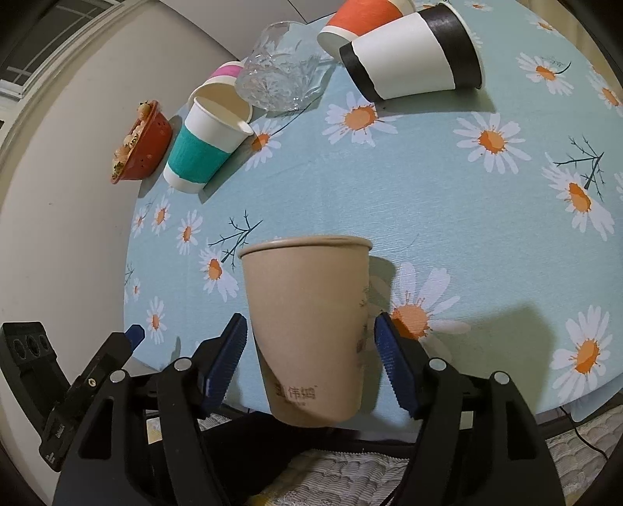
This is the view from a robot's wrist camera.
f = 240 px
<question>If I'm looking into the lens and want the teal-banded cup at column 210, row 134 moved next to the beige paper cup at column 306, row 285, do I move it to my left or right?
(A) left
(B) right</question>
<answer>A</answer>
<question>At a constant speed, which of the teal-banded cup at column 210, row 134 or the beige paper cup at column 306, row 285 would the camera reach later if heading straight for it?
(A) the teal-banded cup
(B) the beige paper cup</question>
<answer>A</answer>
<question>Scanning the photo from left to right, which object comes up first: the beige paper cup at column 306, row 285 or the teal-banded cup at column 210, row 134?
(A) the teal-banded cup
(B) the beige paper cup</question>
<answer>A</answer>
